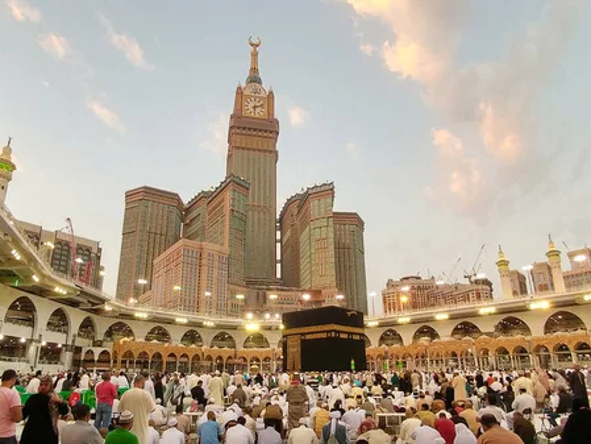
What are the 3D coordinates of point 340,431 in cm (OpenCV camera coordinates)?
(80, 374, 808)

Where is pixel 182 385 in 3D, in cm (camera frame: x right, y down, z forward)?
(-417, 601, 1654)

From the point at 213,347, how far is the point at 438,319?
2458cm

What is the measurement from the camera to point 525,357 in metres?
42.5

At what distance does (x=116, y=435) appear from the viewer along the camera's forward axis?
4584 mm

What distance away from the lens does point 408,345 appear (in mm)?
44311

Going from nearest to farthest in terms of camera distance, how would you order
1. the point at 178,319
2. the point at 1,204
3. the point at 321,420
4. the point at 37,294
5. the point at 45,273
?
the point at 321,420
the point at 1,204
the point at 45,273
the point at 37,294
the point at 178,319

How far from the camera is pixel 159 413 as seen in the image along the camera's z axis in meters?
10.4

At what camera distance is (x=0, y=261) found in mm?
24861

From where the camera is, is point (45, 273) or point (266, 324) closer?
point (45, 273)

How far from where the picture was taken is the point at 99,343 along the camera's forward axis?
41.1m

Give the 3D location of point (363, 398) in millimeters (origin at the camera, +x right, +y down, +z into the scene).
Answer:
(2109, 5442, 13958)

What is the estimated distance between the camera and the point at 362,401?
12877 mm

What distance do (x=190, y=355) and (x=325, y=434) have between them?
4024 cm

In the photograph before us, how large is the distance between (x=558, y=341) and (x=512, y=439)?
38.3 metres

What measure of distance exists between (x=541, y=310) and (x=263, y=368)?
1152 inches

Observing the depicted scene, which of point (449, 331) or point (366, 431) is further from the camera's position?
point (449, 331)

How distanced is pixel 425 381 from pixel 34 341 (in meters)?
26.2

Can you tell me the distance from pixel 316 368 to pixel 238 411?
2024 cm

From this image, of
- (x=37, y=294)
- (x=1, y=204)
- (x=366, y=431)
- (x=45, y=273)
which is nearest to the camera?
(x=366, y=431)

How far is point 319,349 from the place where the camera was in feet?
95.4

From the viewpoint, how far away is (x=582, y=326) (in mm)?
44714

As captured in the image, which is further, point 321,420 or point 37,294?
point 37,294
